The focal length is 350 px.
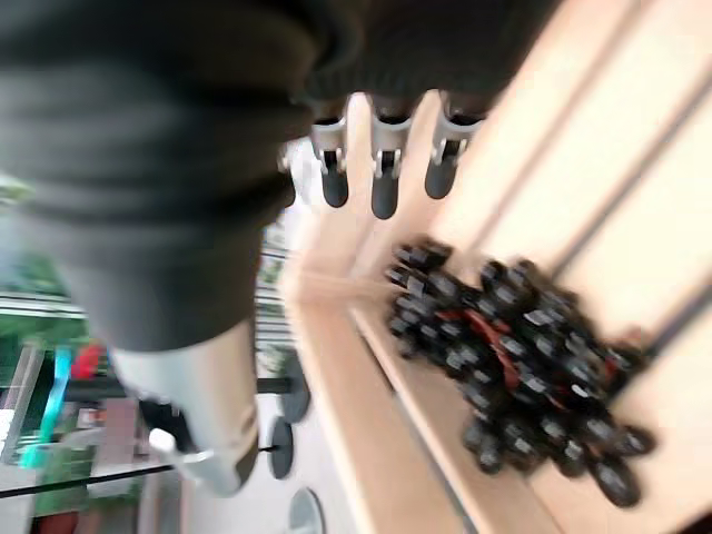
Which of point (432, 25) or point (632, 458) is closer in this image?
point (432, 25)

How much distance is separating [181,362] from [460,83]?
0.089m

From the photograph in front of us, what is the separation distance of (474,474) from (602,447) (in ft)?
0.227

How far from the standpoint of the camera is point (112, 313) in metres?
0.064

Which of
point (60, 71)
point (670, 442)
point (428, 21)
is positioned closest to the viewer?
point (60, 71)

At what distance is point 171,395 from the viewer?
0.078 meters

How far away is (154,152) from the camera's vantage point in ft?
0.160

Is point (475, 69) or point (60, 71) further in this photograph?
point (475, 69)

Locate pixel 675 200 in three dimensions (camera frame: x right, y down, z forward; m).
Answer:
(0.177, -0.044, 0.183)

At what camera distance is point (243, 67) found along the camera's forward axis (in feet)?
0.159

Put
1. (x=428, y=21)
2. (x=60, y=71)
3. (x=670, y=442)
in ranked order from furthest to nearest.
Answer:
(x=670, y=442) → (x=428, y=21) → (x=60, y=71)

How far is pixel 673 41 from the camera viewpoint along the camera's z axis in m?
0.187

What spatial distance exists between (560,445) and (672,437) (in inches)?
2.00

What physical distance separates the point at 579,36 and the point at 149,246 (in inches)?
11.36

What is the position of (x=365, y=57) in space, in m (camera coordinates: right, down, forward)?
(0.005, -0.046, 0.072)

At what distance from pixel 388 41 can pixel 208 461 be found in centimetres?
10.8

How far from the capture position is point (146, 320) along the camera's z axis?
0.065 metres

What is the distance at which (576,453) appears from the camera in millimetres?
186

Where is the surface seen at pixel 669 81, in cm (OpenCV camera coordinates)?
(18.0, -11.1, 18.9)

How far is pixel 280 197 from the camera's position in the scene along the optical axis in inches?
2.62

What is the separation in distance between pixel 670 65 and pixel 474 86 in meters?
0.196

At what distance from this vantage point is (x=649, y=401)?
181 mm

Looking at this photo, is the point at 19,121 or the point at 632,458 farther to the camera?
the point at 632,458
